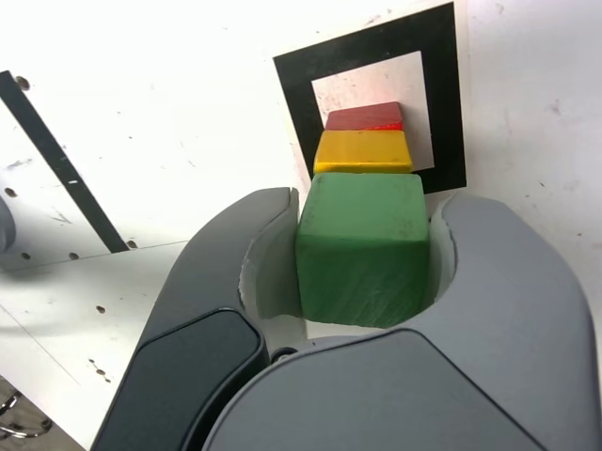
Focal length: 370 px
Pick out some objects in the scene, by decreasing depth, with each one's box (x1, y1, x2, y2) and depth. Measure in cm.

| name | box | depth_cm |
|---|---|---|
| red block | [325, 101, 404, 131] | 19.3 |
| yellow block | [314, 131, 413, 173] | 16.0 |

